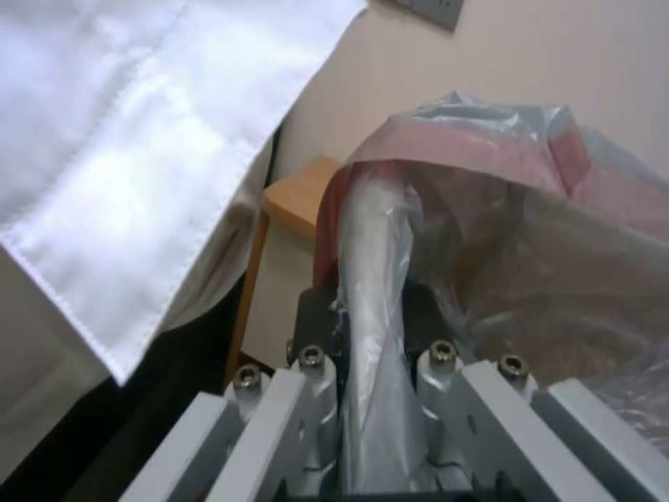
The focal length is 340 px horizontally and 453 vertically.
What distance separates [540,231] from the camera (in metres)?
0.140

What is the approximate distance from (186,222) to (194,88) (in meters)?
0.029

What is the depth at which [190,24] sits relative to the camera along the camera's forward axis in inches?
3.59

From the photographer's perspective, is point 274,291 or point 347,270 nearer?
point 347,270

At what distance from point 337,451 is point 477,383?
4.3cm

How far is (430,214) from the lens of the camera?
13.6 centimetres

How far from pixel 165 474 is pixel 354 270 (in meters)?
0.065

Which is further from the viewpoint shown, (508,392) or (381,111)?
(381,111)

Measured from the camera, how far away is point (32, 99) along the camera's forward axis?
8.5 centimetres

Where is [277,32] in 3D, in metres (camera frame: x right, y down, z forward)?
(-0.016, -0.047, 0.094)

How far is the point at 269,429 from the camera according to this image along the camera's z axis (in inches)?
2.91

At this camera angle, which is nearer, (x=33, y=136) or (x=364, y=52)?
(x=33, y=136)

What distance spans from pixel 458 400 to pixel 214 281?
41.7 centimetres

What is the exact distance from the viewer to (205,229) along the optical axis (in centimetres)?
8.2

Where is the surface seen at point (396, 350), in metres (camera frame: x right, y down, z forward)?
(0.018, 0.020, 0.097)

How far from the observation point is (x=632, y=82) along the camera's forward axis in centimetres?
55.9

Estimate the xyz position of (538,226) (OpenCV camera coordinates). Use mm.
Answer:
(85, -9, 139)

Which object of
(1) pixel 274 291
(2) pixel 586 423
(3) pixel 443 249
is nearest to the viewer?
(2) pixel 586 423

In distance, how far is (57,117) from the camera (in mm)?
85

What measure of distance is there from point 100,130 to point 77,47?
0.063ft

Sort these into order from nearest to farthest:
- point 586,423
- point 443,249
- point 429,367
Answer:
point 586,423
point 429,367
point 443,249

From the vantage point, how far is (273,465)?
0.069 meters

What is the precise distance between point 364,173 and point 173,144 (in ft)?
0.215
